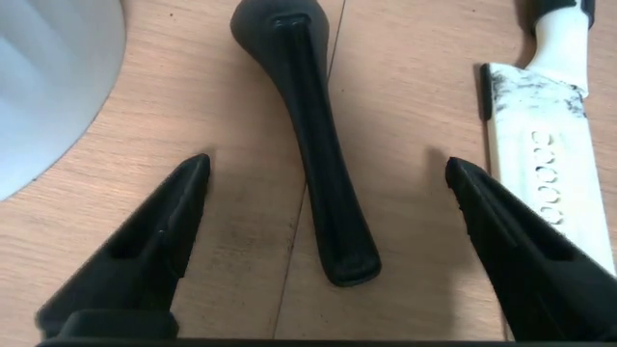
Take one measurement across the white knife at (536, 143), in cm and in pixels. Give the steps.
Actual size ≈ 4.8 cm
Edges: (486, 148), (591, 138)
Size in pixels = sqrt((591 - 486)^2 + (148 - 138)^2) = 105 px
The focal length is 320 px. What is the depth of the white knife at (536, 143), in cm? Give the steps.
Depth = focal length * actual size / size in pixels = 320 * 4.8 / 105 = 14.6 cm
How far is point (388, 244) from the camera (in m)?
0.138
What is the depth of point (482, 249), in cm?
10.0
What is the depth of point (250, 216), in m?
0.137
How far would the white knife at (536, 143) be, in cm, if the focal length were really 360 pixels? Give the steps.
Depth = focal length * actual size / size in pixels = 360 * 4.8 / 105 = 16.5 cm
